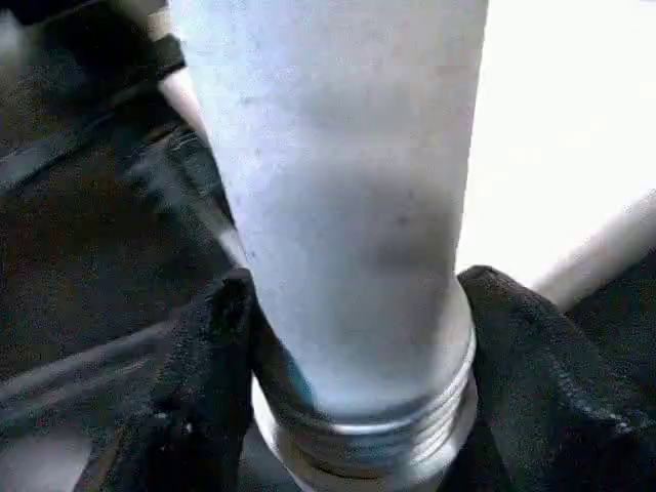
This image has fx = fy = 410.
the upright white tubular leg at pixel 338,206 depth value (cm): 6.2
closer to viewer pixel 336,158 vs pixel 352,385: pixel 336,158
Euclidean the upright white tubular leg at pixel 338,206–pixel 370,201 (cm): 0.5
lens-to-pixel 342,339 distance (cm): 7.5
